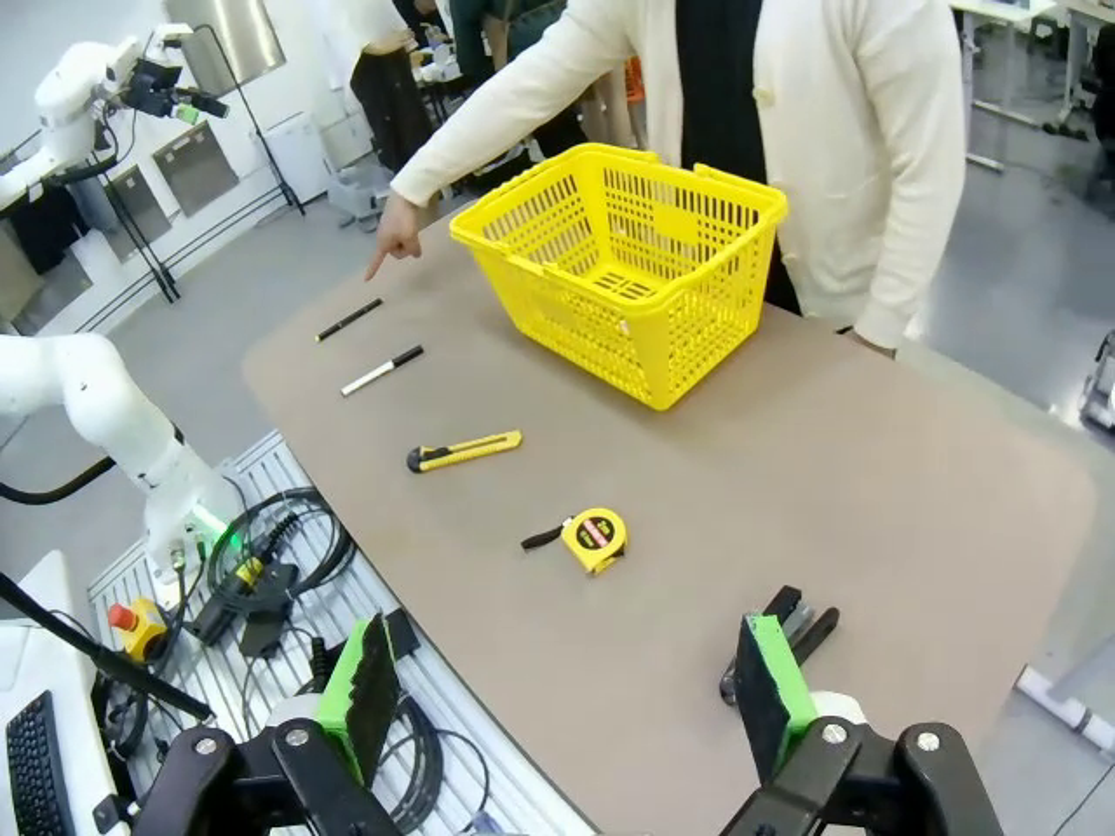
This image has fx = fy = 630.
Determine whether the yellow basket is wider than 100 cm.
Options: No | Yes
No
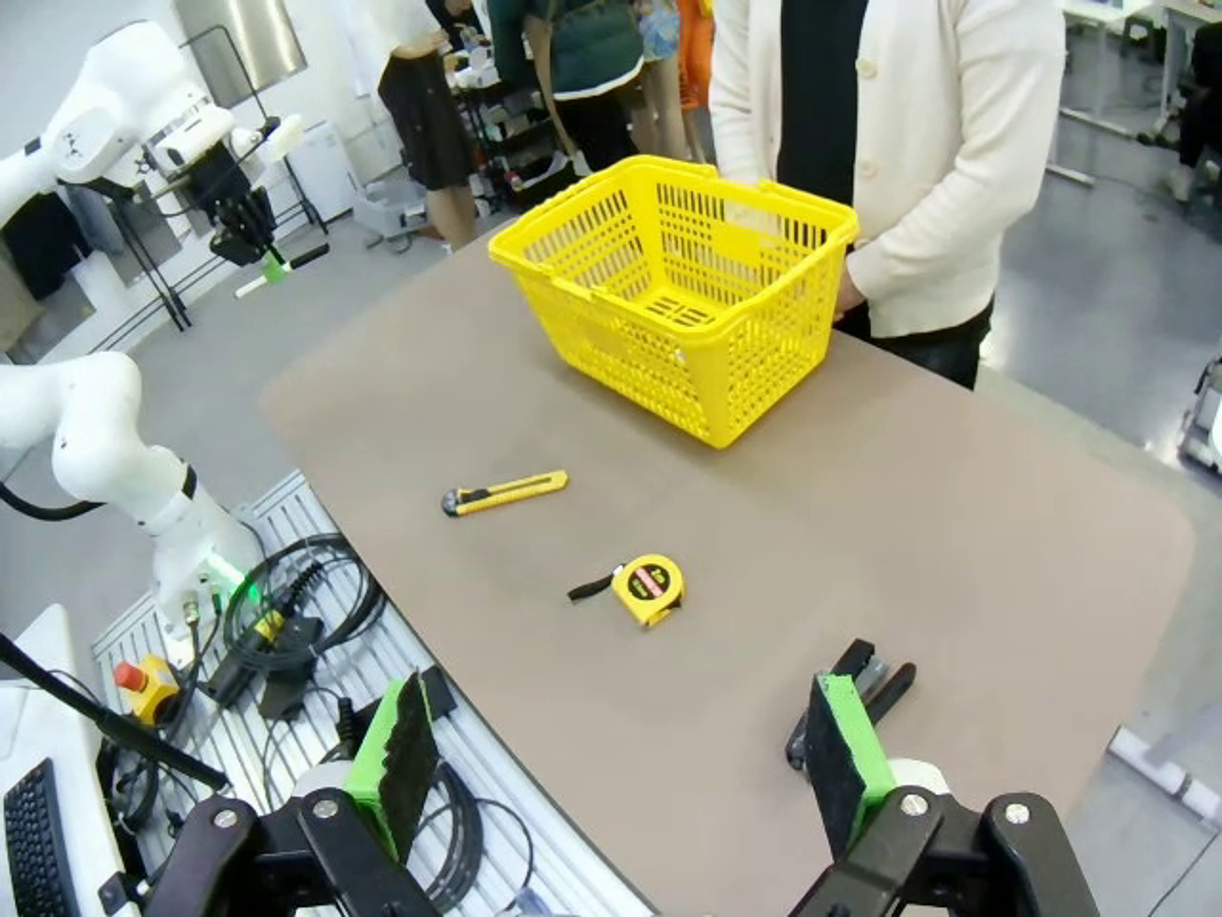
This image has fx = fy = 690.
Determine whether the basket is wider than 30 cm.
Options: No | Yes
Yes
